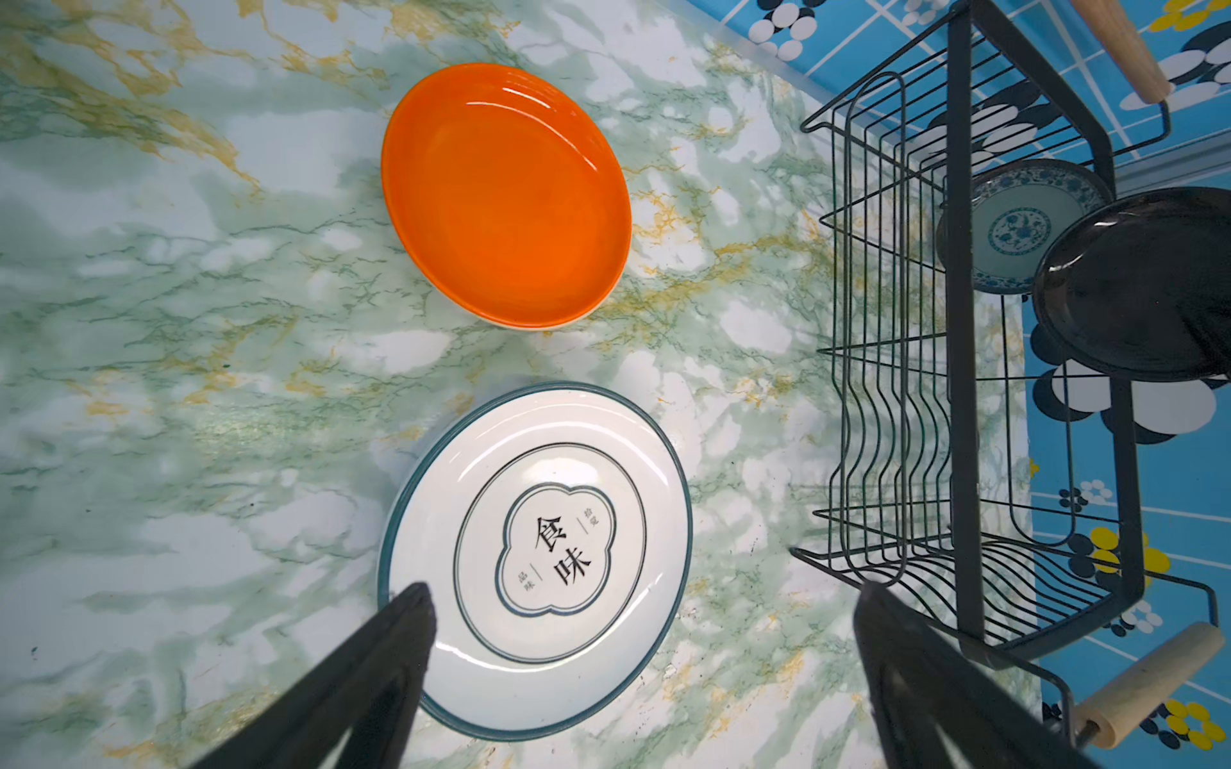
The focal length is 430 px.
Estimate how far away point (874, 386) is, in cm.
47.6
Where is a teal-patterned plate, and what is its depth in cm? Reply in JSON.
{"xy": [1032, 196], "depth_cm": 49.5}
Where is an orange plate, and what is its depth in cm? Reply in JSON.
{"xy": [506, 193], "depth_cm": 28.3}
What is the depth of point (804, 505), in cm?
40.9
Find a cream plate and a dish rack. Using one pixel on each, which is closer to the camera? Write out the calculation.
Cream plate: at (540, 527), depth ≈ 25.5 cm
Dish rack: at (929, 511), depth ≈ 51.1 cm
Compare the depths: 25.5 < 51.1
Answer: cream plate
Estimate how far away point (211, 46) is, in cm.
21.9
